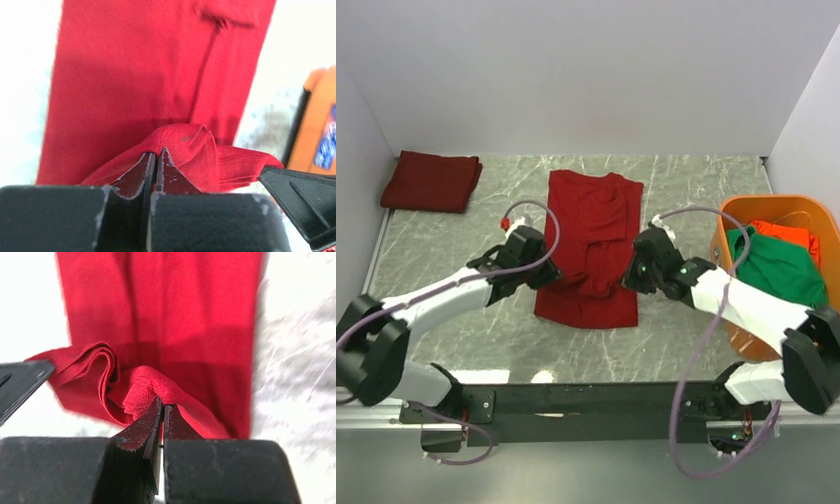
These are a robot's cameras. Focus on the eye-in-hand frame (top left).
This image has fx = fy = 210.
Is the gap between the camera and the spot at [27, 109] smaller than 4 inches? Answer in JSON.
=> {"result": false}
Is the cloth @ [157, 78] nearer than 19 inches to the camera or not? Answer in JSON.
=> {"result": true}
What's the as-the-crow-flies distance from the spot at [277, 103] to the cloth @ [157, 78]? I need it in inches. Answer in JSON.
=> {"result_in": 10.9}
